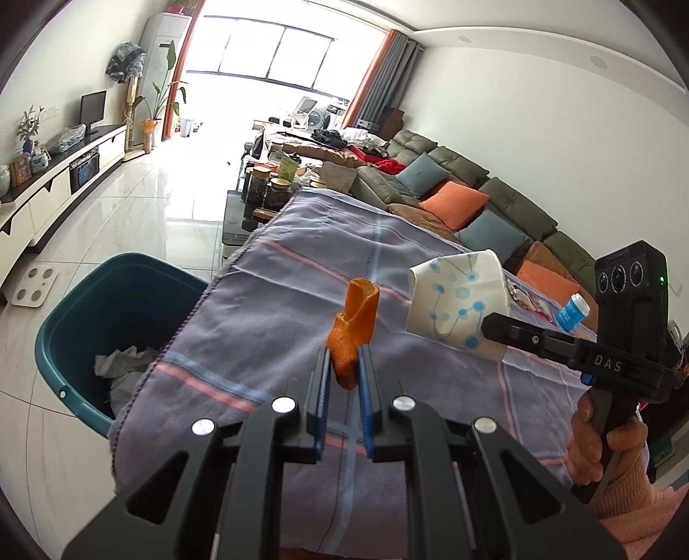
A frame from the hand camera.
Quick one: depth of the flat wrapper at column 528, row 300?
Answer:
41.5 cm
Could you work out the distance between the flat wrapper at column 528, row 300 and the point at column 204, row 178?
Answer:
227.5 cm
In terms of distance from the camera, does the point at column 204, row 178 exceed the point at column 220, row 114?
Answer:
no
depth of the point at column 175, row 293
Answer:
25.7 cm
